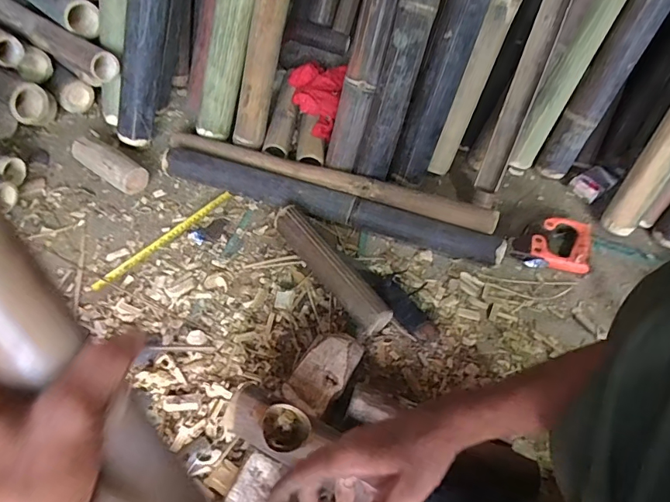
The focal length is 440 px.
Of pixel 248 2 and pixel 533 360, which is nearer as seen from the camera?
pixel 533 360

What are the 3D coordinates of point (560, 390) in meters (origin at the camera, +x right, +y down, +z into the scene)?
(0.190, 0.118, 0.375)

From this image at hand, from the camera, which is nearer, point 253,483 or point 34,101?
point 253,483

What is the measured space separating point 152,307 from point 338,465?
1.487 ft

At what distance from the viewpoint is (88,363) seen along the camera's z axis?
9.22 inches

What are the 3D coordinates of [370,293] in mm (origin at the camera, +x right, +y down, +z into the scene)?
(56, 68, 700)

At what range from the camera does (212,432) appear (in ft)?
1.934

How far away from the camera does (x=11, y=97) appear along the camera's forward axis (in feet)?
2.563

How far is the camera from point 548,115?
89.1 cm

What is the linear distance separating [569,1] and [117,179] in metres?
0.832

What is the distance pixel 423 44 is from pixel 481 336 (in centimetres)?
49.3

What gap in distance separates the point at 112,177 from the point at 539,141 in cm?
85.2

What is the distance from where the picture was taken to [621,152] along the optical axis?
3.448ft

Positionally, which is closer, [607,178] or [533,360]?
[533,360]

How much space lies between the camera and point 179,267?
0.753m

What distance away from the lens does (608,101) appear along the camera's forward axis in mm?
821

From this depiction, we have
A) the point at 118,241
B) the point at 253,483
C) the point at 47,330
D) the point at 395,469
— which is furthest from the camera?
the point at 118,241

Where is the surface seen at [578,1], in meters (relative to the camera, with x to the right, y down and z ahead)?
(0.398, -0.410, 0.728)

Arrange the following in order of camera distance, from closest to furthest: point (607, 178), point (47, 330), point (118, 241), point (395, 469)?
point (47, 330) < point (395, 469) < point (118, 241) < point (607, 178)

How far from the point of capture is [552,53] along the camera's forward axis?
0.795m

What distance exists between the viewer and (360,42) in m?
0.759

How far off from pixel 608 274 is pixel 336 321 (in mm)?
497

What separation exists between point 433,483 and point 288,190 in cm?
55.9
